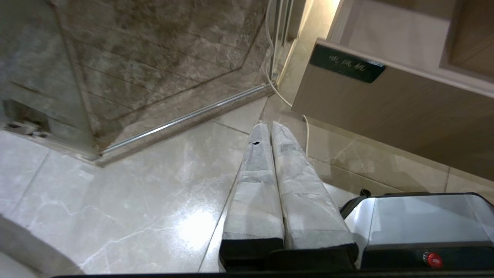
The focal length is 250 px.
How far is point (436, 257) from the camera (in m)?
0.451
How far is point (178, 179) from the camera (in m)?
0.721
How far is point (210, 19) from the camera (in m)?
0.839
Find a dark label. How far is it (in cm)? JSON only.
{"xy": [347, 64], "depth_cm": 34.8}
